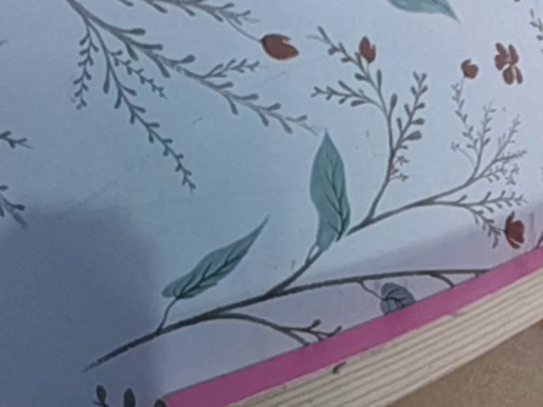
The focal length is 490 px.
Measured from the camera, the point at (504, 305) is 12 centimeters away.
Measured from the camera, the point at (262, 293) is 11 centimeters away.
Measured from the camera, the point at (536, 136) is 16 centimeters away.
